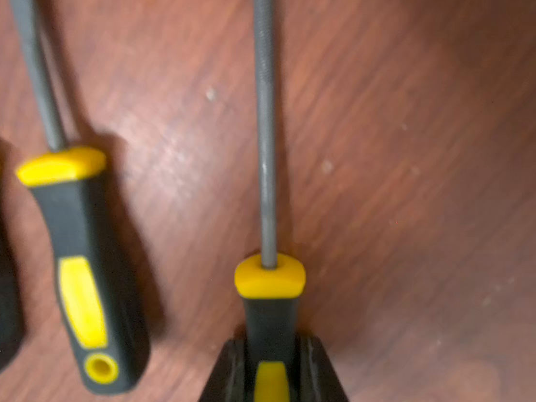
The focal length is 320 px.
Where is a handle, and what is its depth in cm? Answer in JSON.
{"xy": [63, 177], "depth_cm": 7.1}
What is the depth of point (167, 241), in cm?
8.4
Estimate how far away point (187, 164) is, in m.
0.078
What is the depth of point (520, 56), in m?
0.069
